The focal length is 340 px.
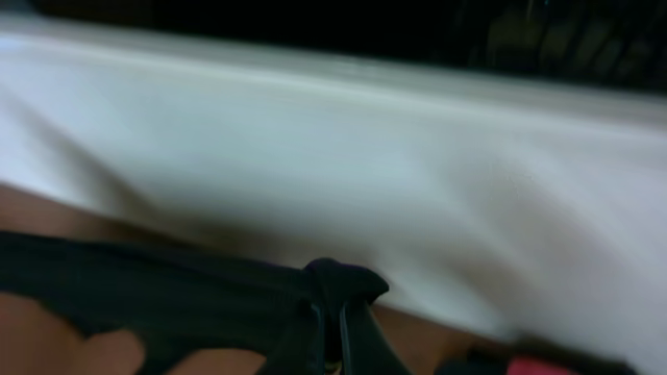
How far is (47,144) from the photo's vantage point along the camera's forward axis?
0.580 metres

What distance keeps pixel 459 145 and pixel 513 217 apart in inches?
4.04

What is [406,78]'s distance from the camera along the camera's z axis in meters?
0.297

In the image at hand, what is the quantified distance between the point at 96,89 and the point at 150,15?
0.129 metres

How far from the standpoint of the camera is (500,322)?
1.558 feet

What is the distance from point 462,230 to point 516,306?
0.158 m

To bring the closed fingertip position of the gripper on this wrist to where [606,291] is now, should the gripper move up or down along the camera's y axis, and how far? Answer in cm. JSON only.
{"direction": "down", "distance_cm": 8.0}

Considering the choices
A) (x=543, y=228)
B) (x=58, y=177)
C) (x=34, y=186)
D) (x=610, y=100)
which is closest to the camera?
(x=610, y=100)

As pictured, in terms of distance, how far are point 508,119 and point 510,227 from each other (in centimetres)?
13.0

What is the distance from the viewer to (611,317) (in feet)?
1.292

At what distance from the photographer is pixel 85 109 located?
466mm

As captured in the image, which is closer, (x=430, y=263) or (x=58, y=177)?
(x=430, y=263)

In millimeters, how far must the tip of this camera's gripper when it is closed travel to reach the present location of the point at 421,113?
237

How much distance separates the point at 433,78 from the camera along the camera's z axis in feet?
0.959

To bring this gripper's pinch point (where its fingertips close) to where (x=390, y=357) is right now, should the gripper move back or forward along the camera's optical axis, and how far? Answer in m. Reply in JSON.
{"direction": "back", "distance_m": 0.037}

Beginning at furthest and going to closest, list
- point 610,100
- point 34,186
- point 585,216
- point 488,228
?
point 34,186 → point 488,228 → point 585,216 → point 610,100

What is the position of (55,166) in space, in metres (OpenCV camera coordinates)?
(-0.516, -0.037, 0.629)

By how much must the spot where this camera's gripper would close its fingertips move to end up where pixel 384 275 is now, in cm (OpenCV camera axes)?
(7.8, 9.5, 39.6)

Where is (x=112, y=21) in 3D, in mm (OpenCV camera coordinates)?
(-255, -193, 391)

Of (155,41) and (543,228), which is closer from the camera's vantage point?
(543,228)

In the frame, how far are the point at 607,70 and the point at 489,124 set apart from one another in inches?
3.63

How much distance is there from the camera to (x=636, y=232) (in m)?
0.305

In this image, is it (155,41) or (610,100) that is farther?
(155,41)

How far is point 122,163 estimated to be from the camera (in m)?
0.530

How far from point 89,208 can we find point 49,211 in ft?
0.279

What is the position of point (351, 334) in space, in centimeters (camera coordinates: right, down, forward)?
(0.4, 2.8, 6.4)

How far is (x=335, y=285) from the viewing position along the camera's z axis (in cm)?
9.0
